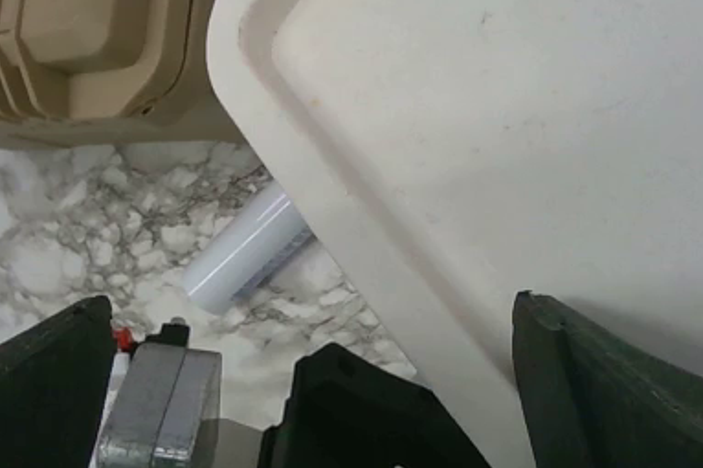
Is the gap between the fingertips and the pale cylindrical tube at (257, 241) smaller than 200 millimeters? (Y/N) N
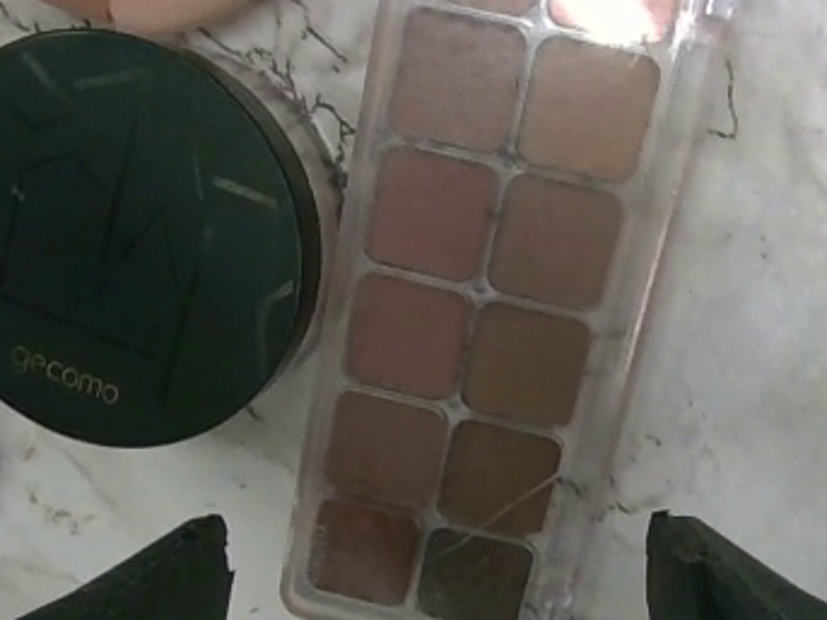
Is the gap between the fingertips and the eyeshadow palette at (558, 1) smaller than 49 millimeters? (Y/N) N
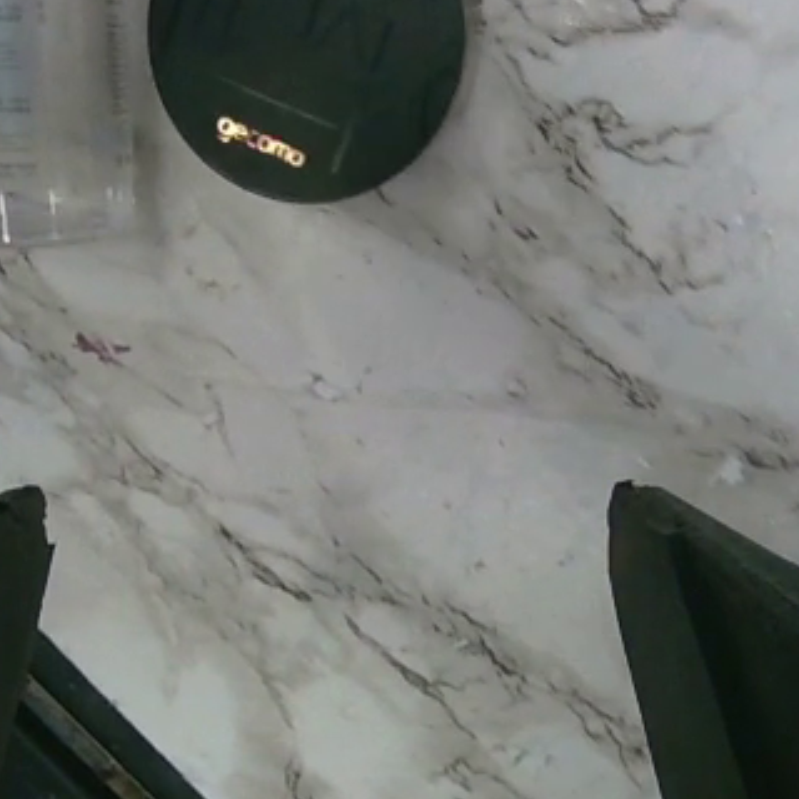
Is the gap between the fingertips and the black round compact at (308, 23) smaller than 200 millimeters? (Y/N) Y
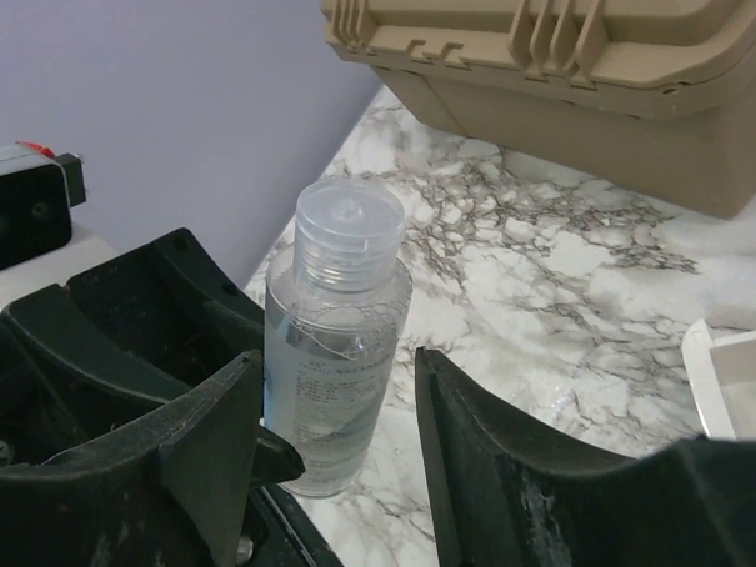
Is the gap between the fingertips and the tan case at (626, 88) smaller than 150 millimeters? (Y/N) N
